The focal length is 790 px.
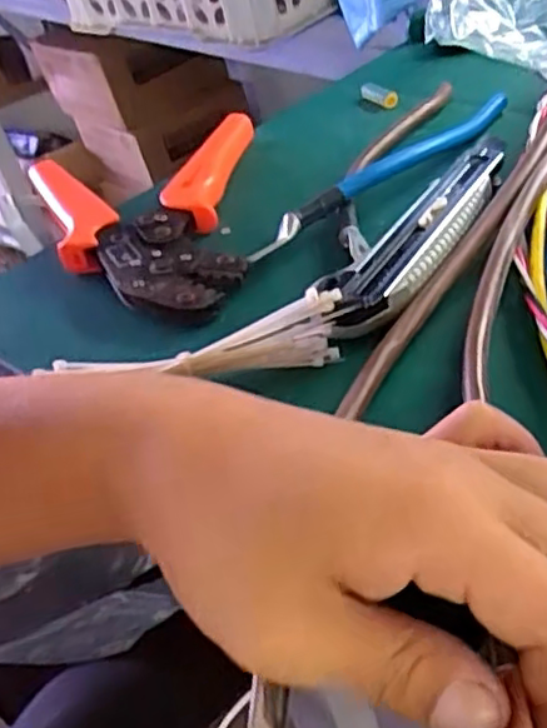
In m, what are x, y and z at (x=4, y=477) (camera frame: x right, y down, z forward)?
(-0.071, 0.030, 0.230)

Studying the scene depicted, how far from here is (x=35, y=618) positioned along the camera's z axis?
752 millimetres

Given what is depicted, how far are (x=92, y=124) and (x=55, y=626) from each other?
1075 millimetres

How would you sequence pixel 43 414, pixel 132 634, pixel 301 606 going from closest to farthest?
pixel 301 606
pixel 43 414
pixel 132 634

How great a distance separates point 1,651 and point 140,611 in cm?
11.3

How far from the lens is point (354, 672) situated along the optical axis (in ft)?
0.62

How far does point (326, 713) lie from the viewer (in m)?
0.70

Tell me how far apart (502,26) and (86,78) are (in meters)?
1.12

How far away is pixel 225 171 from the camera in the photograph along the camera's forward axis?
460mm

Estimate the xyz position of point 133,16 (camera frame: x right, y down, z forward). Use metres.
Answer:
(-0.169, -0.435, 1.007)

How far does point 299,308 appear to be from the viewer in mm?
325

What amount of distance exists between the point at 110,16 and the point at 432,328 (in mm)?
858

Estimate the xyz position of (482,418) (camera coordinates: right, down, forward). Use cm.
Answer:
(6.7, 1.7, 24.3)

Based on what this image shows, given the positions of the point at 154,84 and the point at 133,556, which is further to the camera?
the point at 154,84

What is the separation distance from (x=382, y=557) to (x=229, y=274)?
0.22m

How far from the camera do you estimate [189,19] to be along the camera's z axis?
0.93 metres

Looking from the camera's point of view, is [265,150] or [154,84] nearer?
[265,150]

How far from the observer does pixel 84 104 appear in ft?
5.05

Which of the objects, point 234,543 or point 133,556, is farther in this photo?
point 133,556

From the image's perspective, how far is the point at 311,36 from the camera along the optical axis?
957 millimetres

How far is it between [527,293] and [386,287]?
2.35 inches

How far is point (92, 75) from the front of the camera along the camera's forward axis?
149.0cm

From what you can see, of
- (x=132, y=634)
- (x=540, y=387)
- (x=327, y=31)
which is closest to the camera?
(x=540, y=387)
